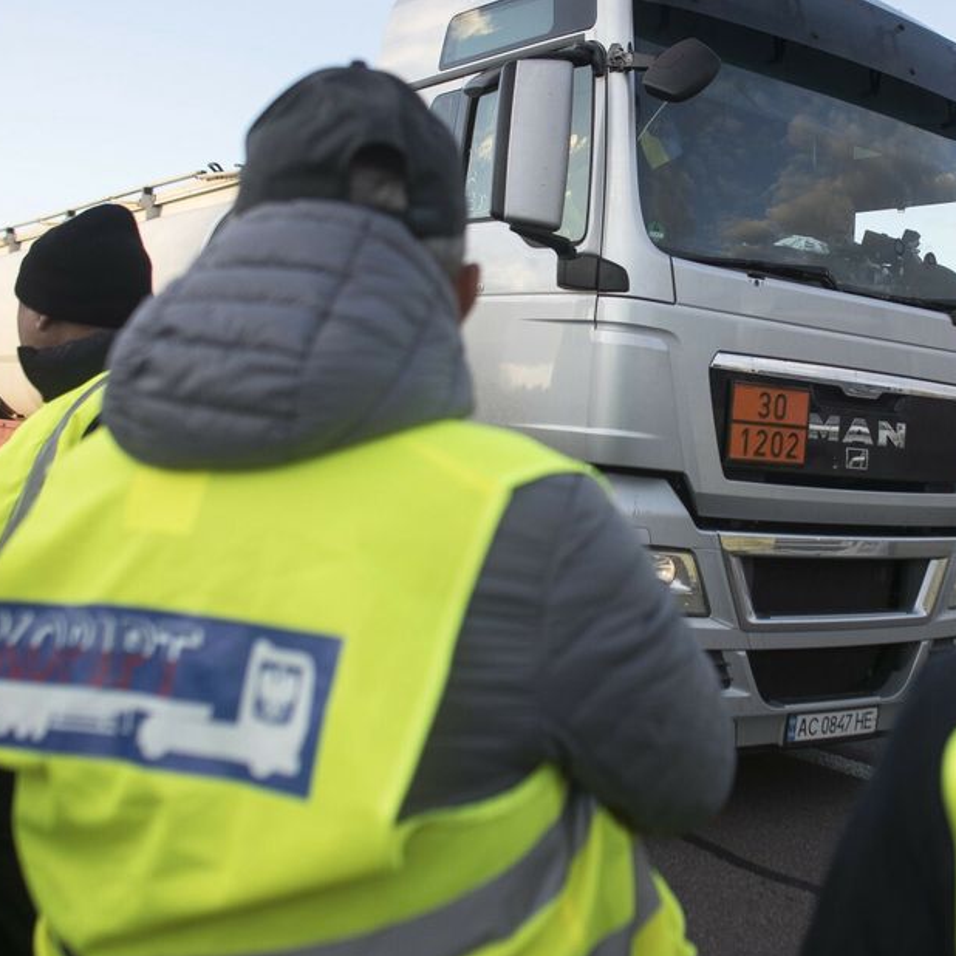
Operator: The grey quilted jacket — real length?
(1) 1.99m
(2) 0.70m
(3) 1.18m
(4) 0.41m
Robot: (2)
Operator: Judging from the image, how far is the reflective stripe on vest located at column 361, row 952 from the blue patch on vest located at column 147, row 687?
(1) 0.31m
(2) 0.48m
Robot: (1)
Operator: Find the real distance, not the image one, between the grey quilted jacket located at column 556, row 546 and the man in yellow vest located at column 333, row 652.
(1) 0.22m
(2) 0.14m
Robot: (1)
